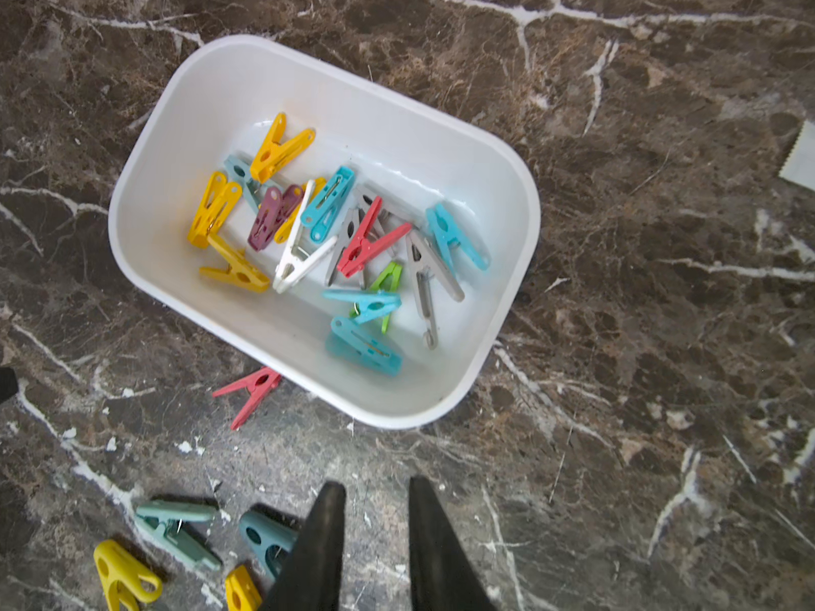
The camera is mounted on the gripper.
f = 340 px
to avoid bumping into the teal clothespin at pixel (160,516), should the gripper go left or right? right
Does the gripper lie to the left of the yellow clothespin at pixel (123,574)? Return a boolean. false
